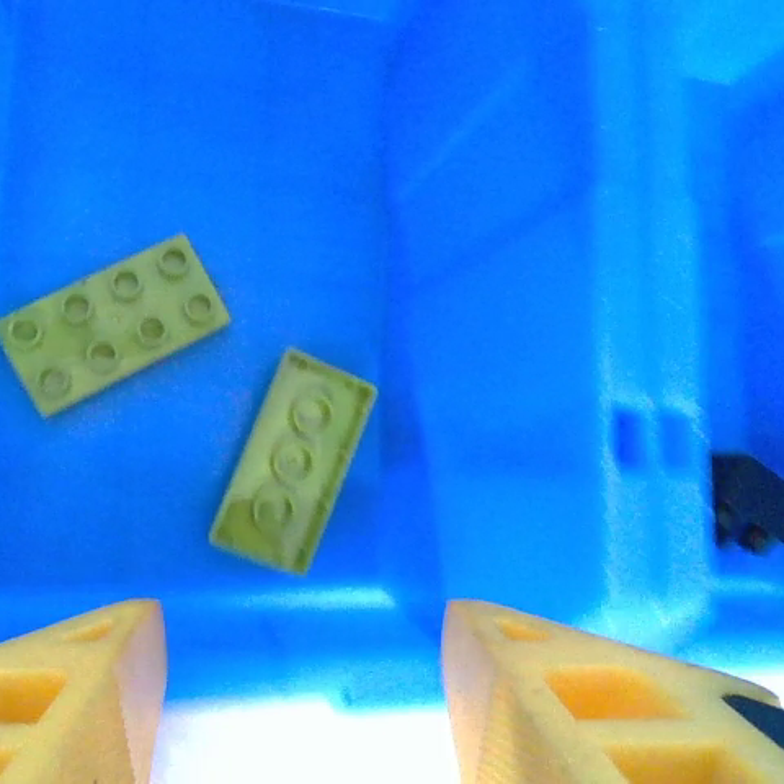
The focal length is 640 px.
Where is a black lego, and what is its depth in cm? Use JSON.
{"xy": [761, 498], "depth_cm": 21.2}
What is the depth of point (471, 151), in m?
0.169
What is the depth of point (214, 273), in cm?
21.1
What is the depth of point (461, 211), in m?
0.172
